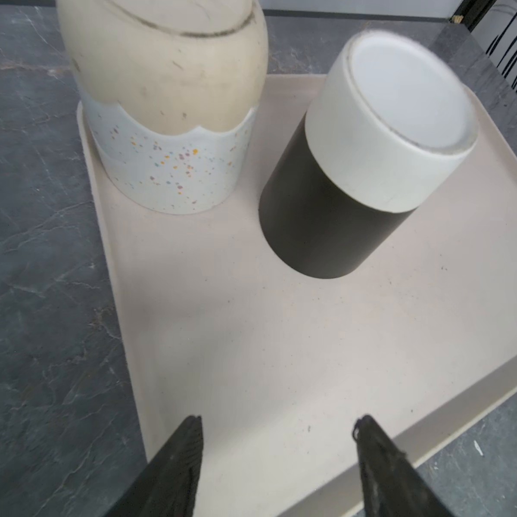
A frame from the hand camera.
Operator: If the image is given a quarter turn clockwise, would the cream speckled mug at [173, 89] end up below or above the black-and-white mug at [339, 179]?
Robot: above
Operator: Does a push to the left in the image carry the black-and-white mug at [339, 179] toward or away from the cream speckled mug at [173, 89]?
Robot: toward
